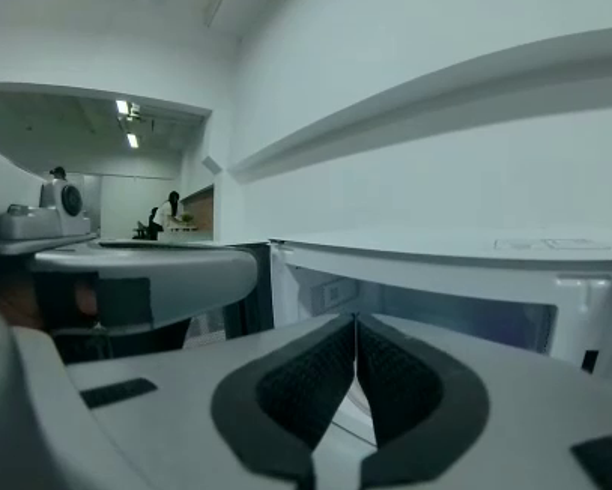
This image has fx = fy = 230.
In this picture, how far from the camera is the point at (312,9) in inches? 36.8
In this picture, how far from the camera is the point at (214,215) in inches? 93.9
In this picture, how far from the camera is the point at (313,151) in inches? 49.0
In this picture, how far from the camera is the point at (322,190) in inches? 47.6
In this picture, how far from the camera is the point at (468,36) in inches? 14.4
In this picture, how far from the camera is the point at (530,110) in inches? 14.8
